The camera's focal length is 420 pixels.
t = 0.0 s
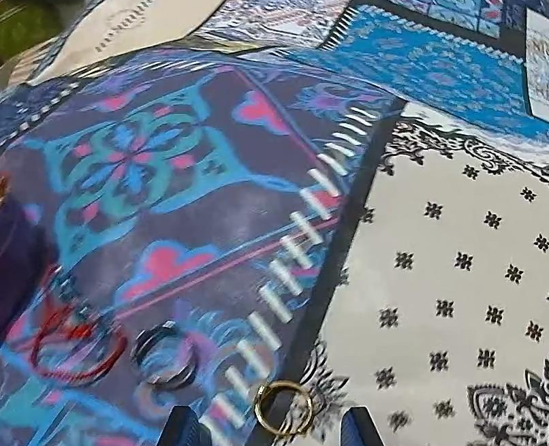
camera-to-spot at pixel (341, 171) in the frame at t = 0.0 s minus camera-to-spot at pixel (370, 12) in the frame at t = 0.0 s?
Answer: -12.5 inches
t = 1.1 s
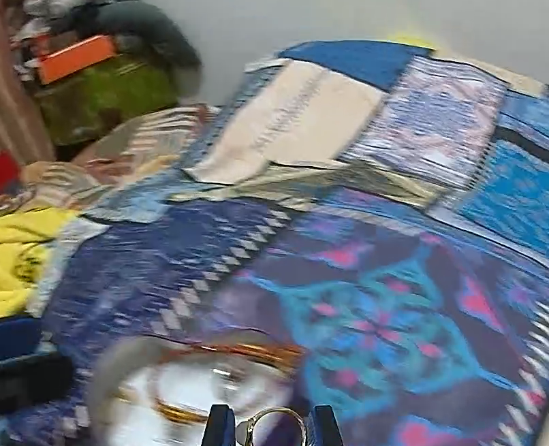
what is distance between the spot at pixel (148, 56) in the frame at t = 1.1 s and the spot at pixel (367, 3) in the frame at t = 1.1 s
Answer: 34.6 inches
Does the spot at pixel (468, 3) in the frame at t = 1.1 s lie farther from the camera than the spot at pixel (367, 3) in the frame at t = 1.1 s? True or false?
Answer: False
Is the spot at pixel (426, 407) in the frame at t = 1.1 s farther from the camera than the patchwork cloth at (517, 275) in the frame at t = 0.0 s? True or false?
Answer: True
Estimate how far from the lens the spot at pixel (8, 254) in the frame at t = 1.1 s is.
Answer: 18.7 inches
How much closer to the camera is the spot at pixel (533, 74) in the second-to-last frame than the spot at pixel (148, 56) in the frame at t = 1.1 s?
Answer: 46.9 inches
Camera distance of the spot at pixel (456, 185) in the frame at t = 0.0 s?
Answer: 6.2 inches
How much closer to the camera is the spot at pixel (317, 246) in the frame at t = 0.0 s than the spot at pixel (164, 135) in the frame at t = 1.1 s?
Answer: 35.5 inches
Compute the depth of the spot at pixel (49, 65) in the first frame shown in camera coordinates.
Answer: 18.7 inches
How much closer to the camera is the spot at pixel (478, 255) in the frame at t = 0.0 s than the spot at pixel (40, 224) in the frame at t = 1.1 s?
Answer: 14.6 inches
